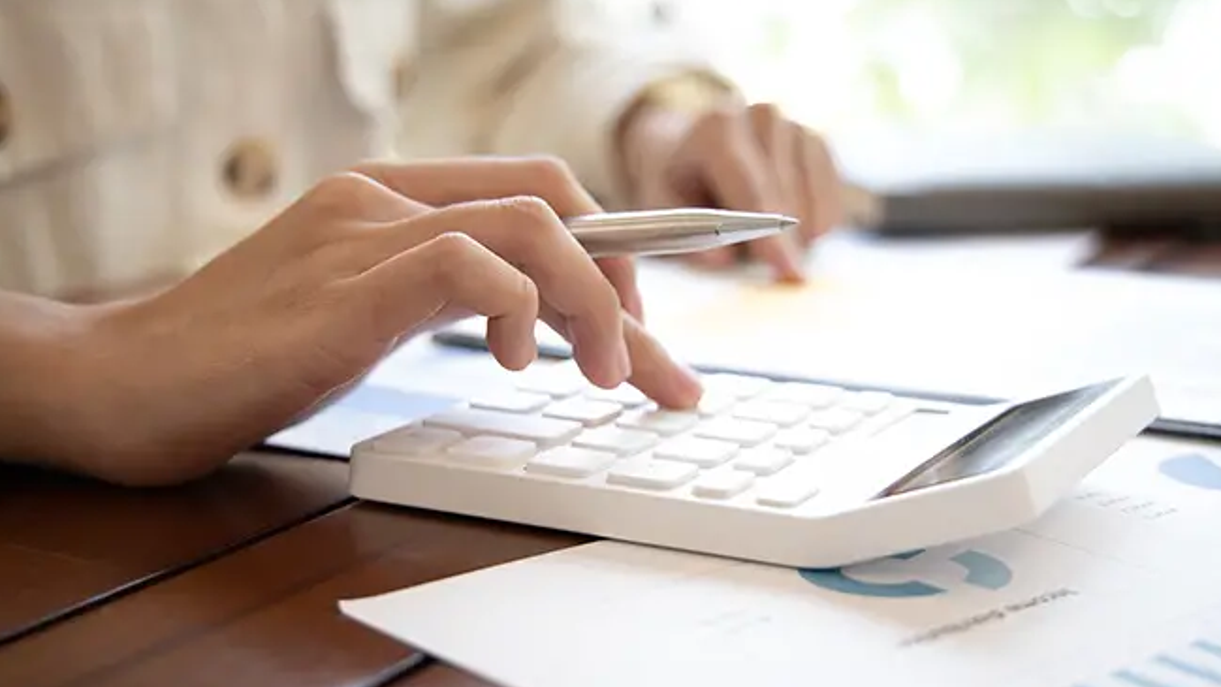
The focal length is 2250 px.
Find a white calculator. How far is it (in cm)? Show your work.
Location: (751, 462)
Edges: (350, 467), (1157, 411)
Span in pixels = sqrt((1157 - 350)^2 + (467 - 411)^2) = 809 px
True span ≈ 17.3 cm
Depth = focal length * true span / span in pixels = 2250 * 17.3 / 809 = 48.1 cm
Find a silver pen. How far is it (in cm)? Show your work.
Location: (672, 230)
Edges: (570, 232), (798, 223)
Span in pixels = sqrt((798 - 570)^2 + (232 - 223)^2) = 228 px
True span ≈ 5.4 cm
Depth = focal length * true span / span in pixels = 2250 * 5.4 / 228 = 53.3 cm
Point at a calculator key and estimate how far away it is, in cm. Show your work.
Location: (507, 426)
Edges: (424, 420), (578, 433)
Span in pixels = sqrt((578 - 424)^2 + (433 - 420)^2) = 155 px
True span ≈ 3.5 cm
Depth = focal length * true span / span in pixels = 2250 * 3.5 / 155 = 50.8 cm
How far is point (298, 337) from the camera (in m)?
0.494
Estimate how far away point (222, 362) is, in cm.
49.7
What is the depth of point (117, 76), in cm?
73.7
